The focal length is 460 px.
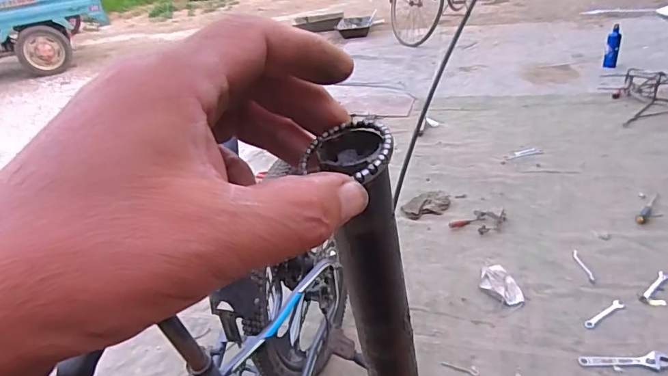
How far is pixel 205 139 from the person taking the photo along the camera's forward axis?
142 millimetres

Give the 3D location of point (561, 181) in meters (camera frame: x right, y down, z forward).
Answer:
(0.868, -0.025, 1.770)

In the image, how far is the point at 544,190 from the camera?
1.725 m

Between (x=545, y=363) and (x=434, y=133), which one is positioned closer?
(x=545, y=363)

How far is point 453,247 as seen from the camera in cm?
152.0

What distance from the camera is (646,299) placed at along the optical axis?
47.48 inches

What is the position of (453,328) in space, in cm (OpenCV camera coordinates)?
(31.3, 36.9, 121.7)

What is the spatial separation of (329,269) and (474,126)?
4.854 ft

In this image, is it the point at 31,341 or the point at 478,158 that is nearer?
the point at 31,341

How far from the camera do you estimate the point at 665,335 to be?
1.151m

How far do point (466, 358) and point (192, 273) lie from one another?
1.147 meters

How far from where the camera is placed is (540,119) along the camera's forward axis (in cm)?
221.3

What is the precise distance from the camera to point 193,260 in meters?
0.124

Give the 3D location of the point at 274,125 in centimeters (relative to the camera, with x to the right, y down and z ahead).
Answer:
(-2.6, -2.8, 20.4)

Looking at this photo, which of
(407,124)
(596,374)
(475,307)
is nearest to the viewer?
(596,374)

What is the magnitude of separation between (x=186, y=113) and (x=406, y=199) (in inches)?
66.05

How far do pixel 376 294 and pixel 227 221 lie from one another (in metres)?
0.114

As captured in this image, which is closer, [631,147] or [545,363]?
[545,363]

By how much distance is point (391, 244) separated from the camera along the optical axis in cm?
21.3

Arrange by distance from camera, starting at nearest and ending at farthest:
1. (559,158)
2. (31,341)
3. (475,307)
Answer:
(31,341)
(475,307)
(559,158)

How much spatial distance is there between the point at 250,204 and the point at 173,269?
0.092 ft

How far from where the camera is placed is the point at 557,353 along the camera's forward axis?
3.610 feet

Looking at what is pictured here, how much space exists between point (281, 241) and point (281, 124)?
0.259 ft
